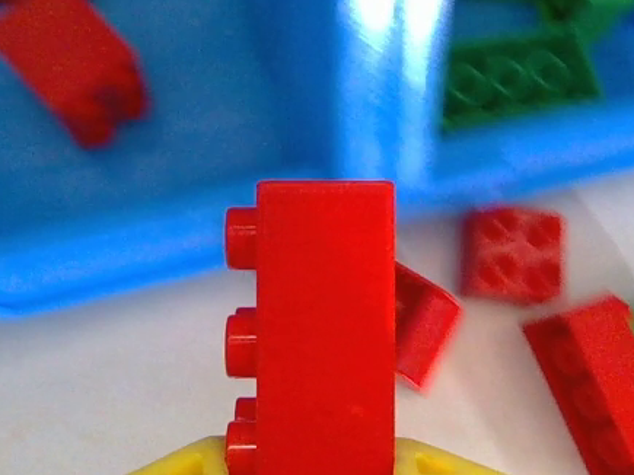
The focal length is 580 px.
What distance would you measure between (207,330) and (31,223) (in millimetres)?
72

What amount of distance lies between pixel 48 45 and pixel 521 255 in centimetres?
16.9

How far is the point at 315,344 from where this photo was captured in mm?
76

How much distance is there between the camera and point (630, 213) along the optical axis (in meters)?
0.228

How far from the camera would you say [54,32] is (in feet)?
0.596

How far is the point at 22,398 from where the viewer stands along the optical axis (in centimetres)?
18.4

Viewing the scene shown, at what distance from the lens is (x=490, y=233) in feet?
0.651

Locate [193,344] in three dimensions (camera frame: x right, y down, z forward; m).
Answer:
(-0.043, 0.037, 0.195)

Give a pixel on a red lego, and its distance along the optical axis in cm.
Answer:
[325, 392], 7.5 cm

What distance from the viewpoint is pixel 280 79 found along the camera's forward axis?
0.195 metres

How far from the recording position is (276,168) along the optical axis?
8.37 inches

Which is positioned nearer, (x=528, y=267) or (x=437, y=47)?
(x=437, y=47)

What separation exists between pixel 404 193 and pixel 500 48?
3.50 inches

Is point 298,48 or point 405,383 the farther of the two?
point 405,383

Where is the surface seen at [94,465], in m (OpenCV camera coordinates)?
(-0.073, 0.074, 0.182)

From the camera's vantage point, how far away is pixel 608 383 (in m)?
0.177

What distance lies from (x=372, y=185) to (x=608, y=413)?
143mm

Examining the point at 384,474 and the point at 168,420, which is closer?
the point at 384,474
